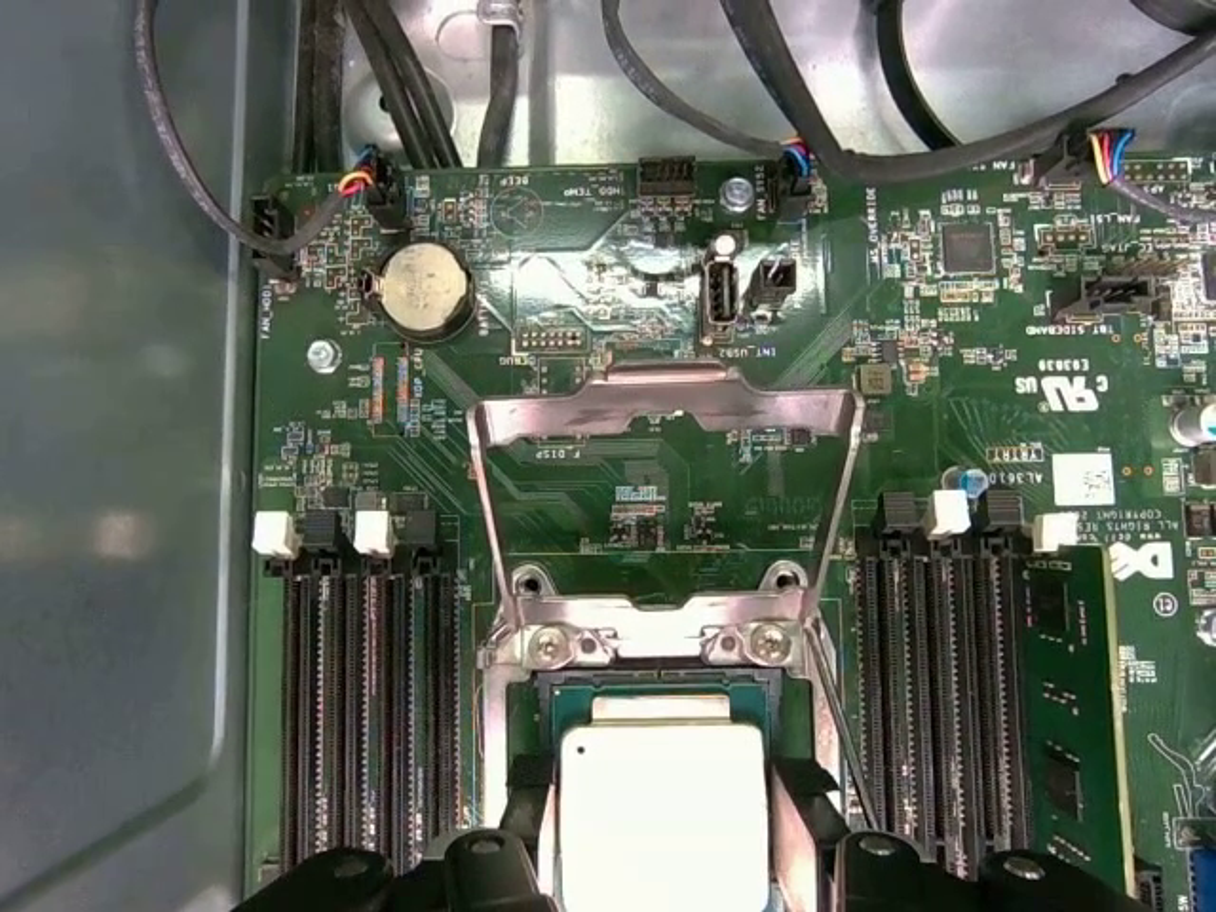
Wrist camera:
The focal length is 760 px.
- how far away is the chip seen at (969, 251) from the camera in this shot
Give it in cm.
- The chip seen at (969, 251) sits about 16.9 cm away.
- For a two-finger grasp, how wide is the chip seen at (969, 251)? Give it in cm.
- Probably around 1.1 cm.
